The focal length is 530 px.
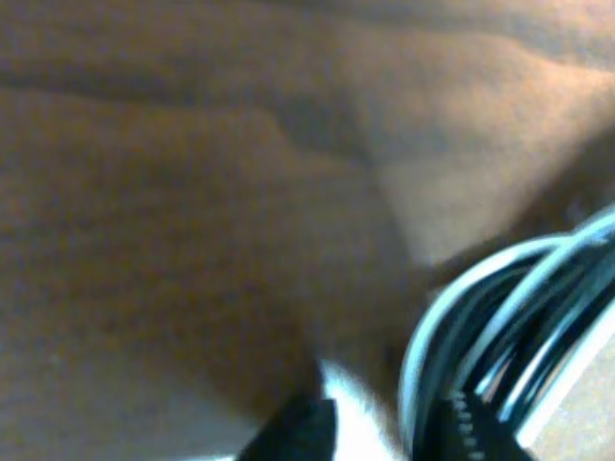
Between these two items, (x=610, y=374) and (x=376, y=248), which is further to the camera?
(x=610, y=374)

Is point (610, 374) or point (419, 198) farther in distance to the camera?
point (610, 374)

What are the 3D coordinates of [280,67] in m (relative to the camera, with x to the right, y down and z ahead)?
(-0.004, -0.024, 0.080)

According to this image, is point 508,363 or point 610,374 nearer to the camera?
point 508,363

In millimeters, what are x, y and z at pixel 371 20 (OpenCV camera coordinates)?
(10, -33, 81)

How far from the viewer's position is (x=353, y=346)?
0.097 metres

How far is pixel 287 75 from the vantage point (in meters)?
0.081

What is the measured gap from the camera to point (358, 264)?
0.093 m

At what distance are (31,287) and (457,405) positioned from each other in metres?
0.067

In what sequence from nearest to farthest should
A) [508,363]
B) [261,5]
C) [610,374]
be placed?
[261,5]
[508,363]
[610,374]

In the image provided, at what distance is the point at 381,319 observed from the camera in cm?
9.7

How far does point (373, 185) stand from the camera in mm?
89

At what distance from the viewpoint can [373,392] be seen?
101mm

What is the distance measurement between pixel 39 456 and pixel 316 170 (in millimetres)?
62

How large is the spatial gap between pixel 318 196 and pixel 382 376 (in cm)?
3.8

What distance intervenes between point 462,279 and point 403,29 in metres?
0.047

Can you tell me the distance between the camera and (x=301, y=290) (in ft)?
0.299

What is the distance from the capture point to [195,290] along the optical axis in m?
0.086

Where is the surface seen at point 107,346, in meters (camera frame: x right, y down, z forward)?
(-0.030, 0.018, 0.085)

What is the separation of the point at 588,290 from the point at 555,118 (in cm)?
3.4

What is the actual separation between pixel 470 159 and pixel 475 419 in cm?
4.5

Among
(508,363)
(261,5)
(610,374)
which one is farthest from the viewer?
(610,374)

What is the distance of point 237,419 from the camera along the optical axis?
95 mm
